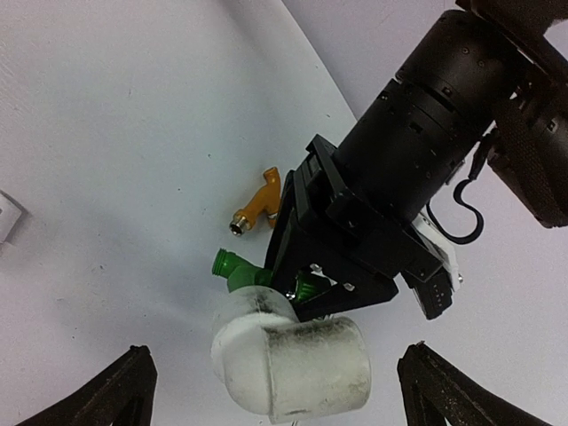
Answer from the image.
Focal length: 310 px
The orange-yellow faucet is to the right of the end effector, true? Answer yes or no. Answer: no
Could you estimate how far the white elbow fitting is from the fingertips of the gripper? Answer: 1.3 cm
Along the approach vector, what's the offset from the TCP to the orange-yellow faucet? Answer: 29.3 cm
